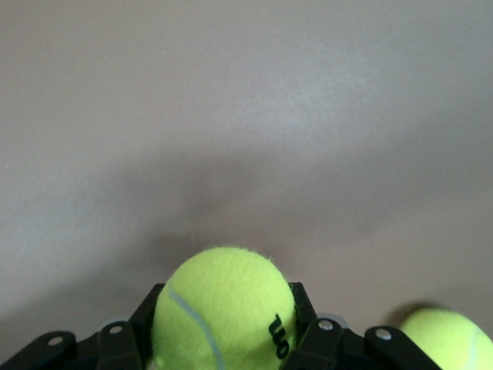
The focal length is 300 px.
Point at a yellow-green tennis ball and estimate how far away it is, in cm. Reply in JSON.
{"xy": [225, 316], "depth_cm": 11.5}
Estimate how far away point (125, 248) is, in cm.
25.4
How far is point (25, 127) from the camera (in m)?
0.239
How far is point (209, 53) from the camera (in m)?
0.232
